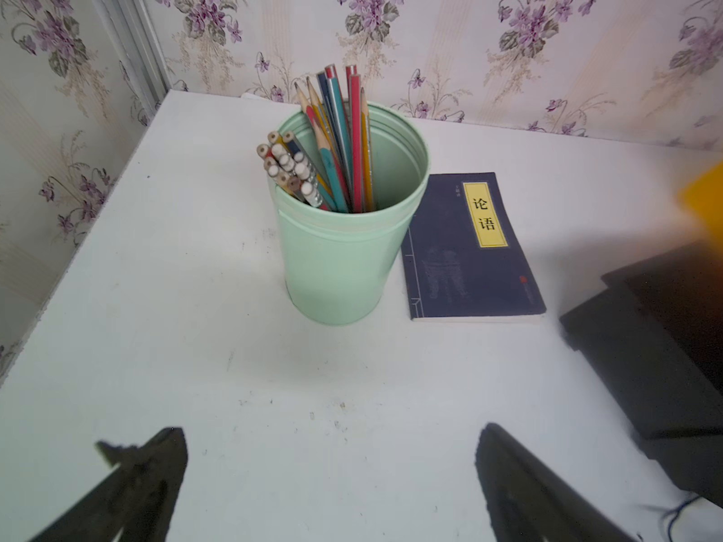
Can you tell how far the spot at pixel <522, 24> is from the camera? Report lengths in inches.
Approximately 15.8 inches
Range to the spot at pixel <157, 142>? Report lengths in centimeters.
Approximately 37.7 centimeters
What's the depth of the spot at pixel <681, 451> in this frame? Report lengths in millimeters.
Approximately 254 millimeters
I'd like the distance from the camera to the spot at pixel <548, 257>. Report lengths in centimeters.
Approximately 37.2 centimeters
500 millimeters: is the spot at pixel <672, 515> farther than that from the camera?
No
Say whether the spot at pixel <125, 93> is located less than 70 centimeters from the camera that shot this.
Yes
